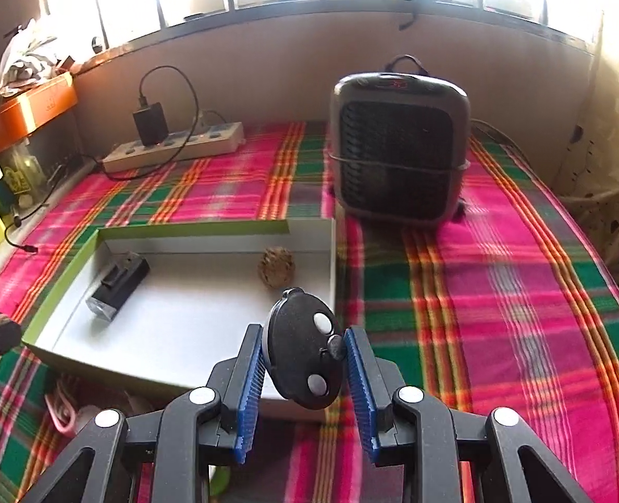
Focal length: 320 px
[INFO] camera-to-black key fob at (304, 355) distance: 10.8 cm
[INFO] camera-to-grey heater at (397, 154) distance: 24.3 cm
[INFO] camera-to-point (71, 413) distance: 15.2 cm
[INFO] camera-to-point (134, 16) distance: 42.3 cm
